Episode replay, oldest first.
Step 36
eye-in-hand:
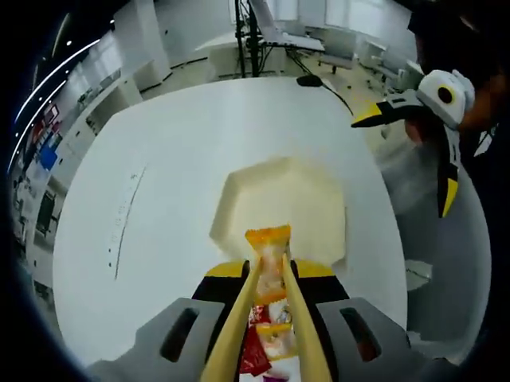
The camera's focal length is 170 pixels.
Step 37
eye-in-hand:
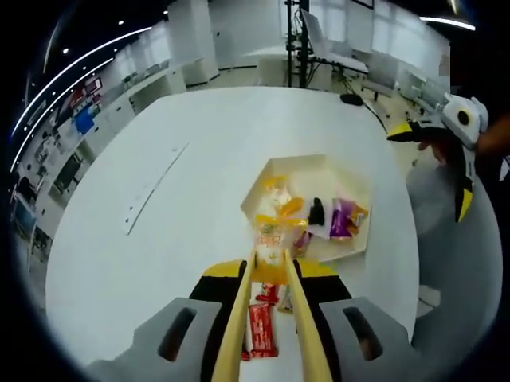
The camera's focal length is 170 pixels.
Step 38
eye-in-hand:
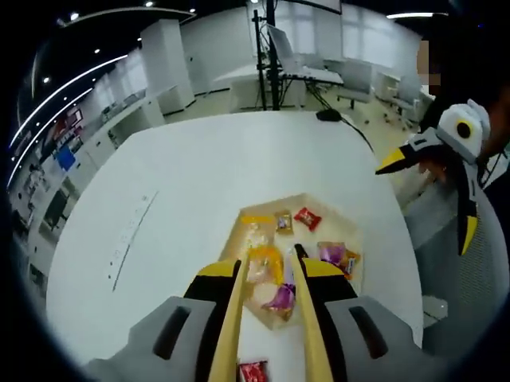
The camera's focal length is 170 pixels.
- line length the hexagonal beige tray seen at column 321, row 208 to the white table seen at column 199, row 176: 29.7 cm
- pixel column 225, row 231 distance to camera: 28.5 cm
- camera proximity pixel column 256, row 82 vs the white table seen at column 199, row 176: the white table seen at column 199, row 176
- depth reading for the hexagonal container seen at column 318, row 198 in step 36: 28.4 cm
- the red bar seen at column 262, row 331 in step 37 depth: 15.9 cm
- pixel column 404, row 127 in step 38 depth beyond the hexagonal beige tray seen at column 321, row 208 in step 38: 175.1 cm
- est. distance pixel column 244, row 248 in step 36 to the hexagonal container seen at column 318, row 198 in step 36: 15.0 cm
